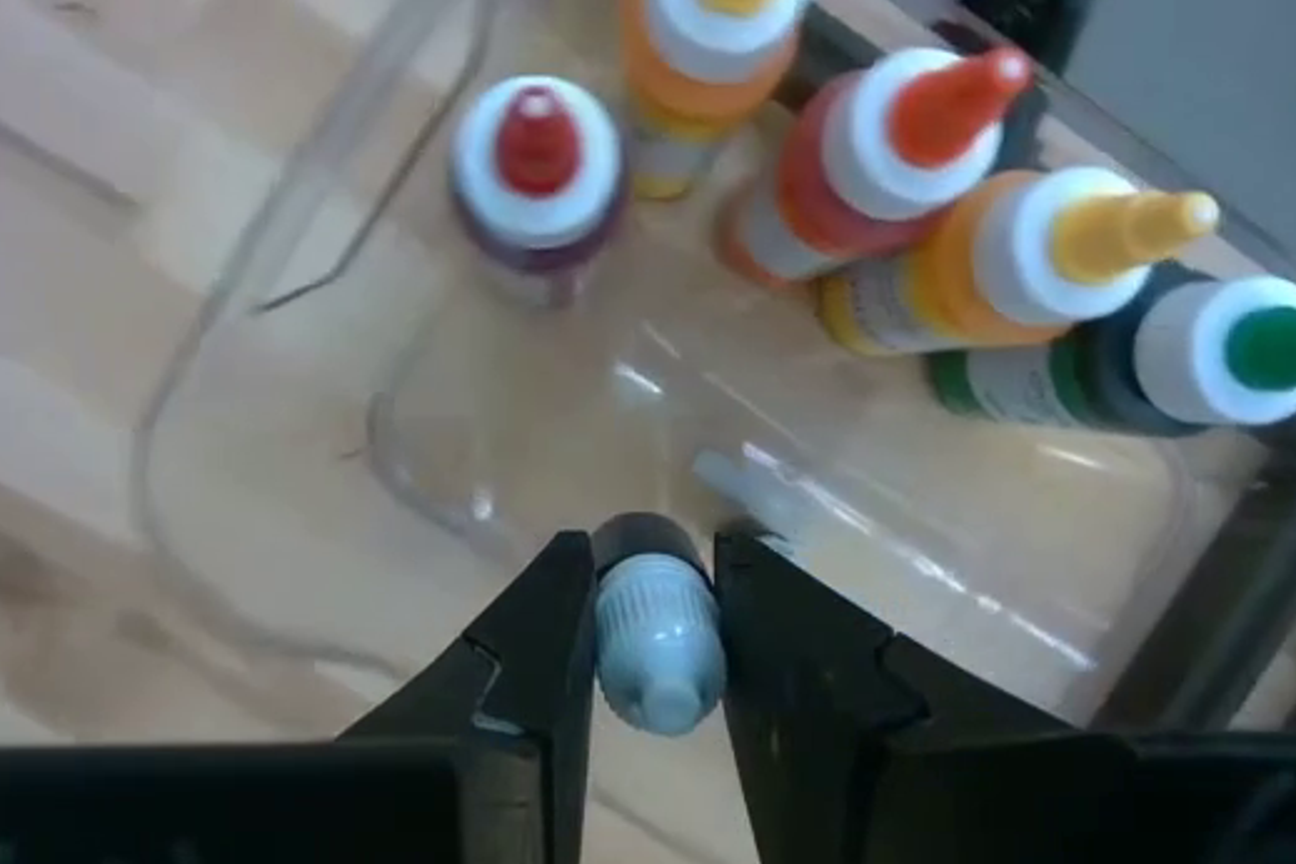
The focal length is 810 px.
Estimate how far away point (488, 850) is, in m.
0.04
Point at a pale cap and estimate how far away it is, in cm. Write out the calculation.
Pixel: (660, 655)
Edges: (656, 552), (664, 734)
Size in pixels = sqrt((664 - 656)**2 + (734 - 552)**2) = 182 px
True size ~ 2.2 cm
Depth = focal length * true size / size in pixels = 810 * 2.2 / 182 = 9.8 cm
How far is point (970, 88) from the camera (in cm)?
12.1
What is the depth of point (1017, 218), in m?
0.14
